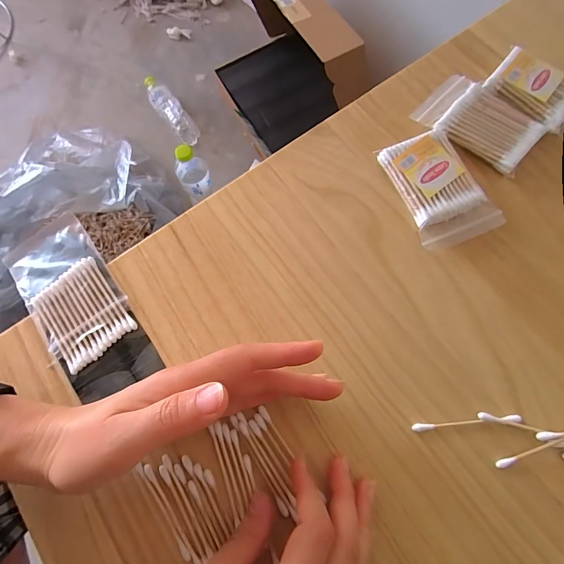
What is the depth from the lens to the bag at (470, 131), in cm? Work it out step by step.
Edge pixels: (433, 91), (529, 150)
Actual size across the view ≈ 9.5 cm
Size in pixels = √((529 - 433)² + (150 - 91)²) = 113 px
Focal length ≈ 360 px
Distance from the camera = focal length · actual size / size in pixels = 360 · 9.5 / 113 = 30.3 cm
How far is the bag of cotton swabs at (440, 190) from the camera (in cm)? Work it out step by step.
Edge pixels: (413, 137), (468, 240)
Actual size across the view ≈ 9.2 cm
Size in pixels = √((468 - 413)² + (240 - 137)²) = 117 px
Distance from the camera = focal length · actual size / size in pixels = 360 · 9.2 / 117 = 28.3 cm
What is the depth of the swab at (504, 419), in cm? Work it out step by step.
Edge pixels: (410, 428), (521, 417)
Actual size across the view ≈ 7.4 cm
Size in pixels = √((521 - 410)² + (428 - 417)²) = 112 px
Distance from the camera = focal length · actual size / size in pixels = 360 · 7.4 / 112 = 23.8 cm
